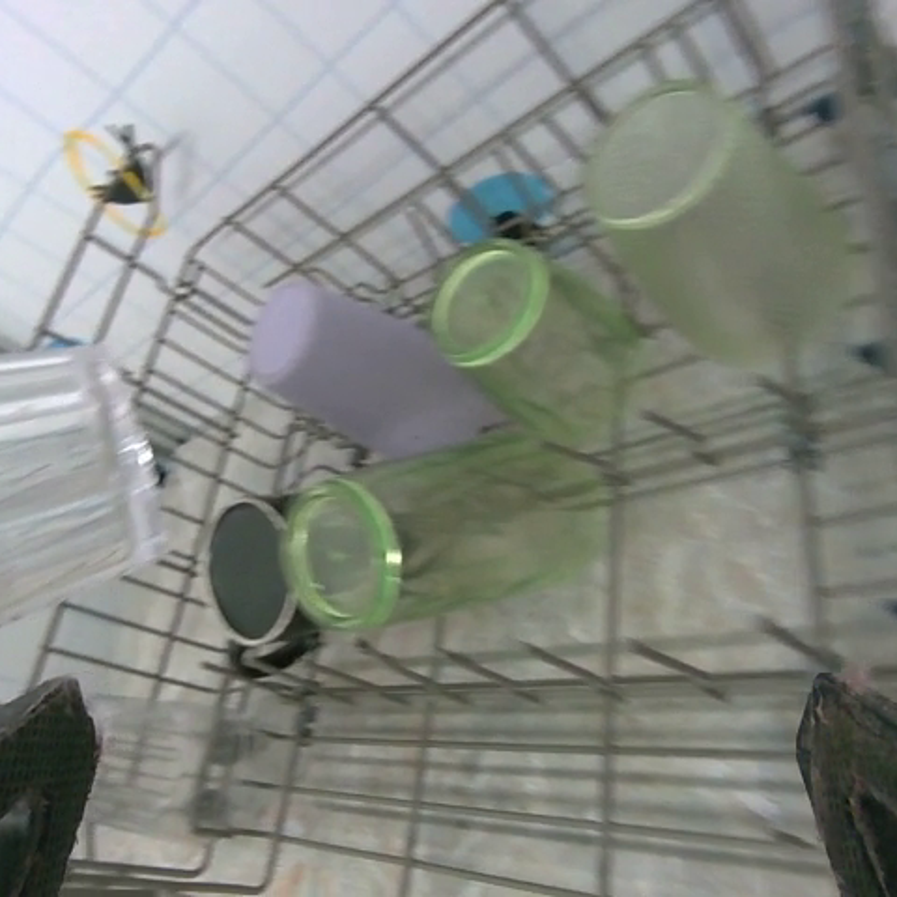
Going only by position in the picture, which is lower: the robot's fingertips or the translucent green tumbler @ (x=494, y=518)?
the robot's fingertips
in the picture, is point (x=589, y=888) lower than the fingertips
yes
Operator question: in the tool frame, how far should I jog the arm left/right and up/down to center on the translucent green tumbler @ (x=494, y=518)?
right 2.4 centimetres; down 9.5 centimetres
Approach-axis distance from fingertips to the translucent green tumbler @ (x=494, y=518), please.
~20.6 centimetres
